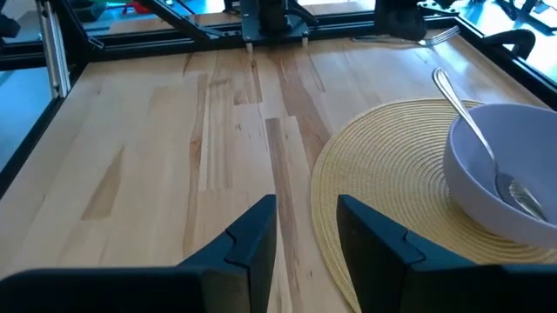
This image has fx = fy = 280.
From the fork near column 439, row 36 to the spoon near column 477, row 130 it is 35.3 cm.
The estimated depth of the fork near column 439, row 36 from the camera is 53.8 cm.
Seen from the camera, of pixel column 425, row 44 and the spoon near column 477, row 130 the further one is pixel column 425, row 44.
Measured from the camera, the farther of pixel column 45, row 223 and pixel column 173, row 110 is pixel column 173, row 110.
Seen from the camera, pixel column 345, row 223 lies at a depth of 9.4 cm.
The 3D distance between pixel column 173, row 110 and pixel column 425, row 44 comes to 45.8 cm.
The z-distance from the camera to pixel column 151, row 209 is 29.9 cm.
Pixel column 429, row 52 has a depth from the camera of 50.3 cm.
